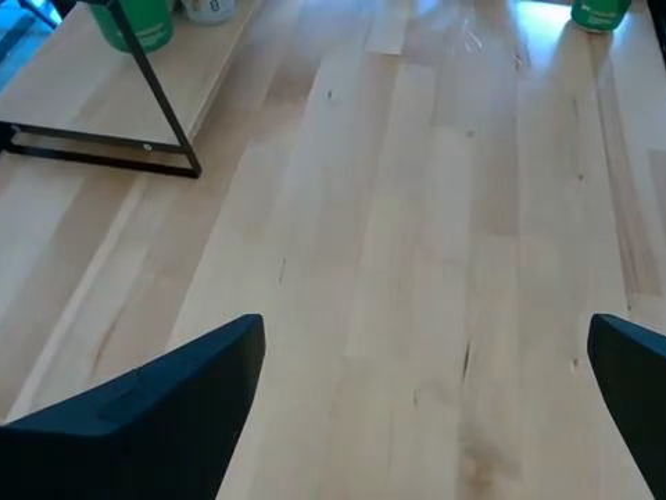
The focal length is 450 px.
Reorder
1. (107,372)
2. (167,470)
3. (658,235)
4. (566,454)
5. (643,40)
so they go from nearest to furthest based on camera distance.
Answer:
(167,470) → (566,454) → (107,372) → (658,235) → (643,40)

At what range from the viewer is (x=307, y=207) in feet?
1.432

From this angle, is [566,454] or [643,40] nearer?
[566,454]

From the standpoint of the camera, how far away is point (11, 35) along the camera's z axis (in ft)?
6.876

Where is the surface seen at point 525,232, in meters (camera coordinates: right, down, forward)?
(0.182, -0.016, 0.408)

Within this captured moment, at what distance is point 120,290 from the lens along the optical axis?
403mm

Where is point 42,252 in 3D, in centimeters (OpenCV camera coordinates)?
(-25.8, 0.2, 42.7)

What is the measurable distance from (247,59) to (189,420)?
54.8 centimetres

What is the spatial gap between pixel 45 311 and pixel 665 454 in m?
0.440

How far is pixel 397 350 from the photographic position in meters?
0.359

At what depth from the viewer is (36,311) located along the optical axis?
0.398 metres

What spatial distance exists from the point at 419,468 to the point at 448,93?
39.6 centimetres

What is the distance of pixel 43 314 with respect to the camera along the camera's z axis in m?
0.396

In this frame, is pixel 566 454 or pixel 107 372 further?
pixel 107 372

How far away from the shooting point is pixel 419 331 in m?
0.366

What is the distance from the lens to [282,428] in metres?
0.336

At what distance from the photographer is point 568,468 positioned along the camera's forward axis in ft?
1.004

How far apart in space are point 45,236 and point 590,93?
0.593m

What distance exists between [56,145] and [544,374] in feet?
1.702

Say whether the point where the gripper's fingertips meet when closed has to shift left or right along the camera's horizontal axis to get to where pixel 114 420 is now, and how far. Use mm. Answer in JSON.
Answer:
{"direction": "left", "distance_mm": 50}

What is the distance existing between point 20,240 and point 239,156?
0.210 metres

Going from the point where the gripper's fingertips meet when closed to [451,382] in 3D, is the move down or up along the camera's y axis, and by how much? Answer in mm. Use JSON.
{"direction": "down", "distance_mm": 84}

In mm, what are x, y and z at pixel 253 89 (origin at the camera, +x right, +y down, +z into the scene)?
(-89, -183, 525)

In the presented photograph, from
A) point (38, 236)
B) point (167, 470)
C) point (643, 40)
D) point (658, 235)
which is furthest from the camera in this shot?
point (643, 40)

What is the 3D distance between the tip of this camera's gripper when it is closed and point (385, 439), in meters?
0.250

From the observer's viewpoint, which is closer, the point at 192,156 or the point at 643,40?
the point at 192,156

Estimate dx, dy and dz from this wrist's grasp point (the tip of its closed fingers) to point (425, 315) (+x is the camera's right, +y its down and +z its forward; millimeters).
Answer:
(57, 35, 265)
